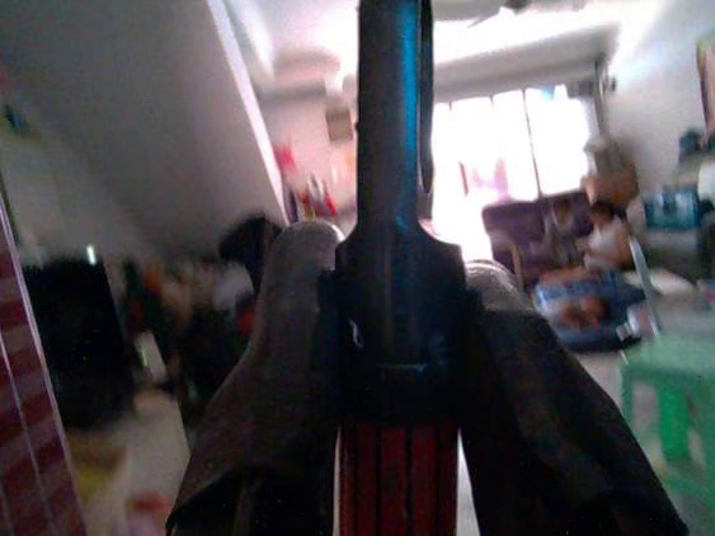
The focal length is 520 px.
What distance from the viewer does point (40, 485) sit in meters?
0.51

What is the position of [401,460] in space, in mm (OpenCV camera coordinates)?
(7, 31, 83)

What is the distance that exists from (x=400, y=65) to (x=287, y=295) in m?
0.04

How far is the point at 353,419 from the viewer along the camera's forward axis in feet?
0.28

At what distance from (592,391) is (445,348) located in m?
0.02

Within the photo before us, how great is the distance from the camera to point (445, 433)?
0.08 meters

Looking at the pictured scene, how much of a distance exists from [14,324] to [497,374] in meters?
0.58

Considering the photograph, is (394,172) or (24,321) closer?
(394,172)

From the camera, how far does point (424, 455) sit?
0.08 metres

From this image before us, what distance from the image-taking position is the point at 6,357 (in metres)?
0.50

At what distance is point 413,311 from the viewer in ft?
0.26

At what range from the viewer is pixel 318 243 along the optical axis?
0.292 ft

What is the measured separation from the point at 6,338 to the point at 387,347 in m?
0.56

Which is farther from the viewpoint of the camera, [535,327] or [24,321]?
[24,321]

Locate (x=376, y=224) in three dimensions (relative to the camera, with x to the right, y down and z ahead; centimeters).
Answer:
(0.3, -0.7, 7.9)

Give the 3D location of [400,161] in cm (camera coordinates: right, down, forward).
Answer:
(0.7, -1.6, 7.9)

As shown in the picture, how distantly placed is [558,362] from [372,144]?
41 millimetres

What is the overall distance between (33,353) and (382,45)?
23.36 inches

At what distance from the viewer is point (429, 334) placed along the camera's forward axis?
0.08 meters

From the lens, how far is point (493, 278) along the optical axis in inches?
3.46

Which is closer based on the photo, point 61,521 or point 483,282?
point 483,282
